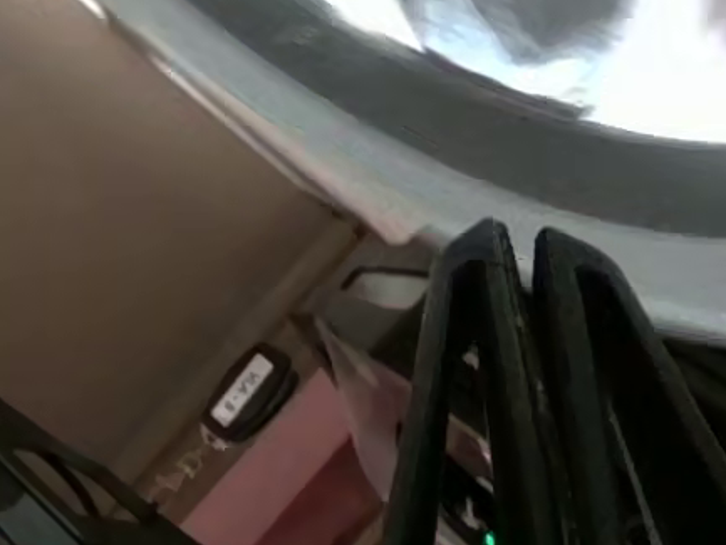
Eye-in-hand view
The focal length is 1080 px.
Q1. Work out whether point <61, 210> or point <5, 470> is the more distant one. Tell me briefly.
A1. Point <61, 210>, by depth.

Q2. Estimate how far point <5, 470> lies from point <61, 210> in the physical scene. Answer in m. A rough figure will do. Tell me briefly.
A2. Around 0.9m, point to point.

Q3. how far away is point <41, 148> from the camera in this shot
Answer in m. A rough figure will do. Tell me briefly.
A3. Close to 1.4m.

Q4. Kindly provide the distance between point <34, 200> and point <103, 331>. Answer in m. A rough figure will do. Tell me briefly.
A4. Estimated: 0.2m.

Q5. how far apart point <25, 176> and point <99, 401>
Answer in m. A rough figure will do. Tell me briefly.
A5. Approximately 0.3m.

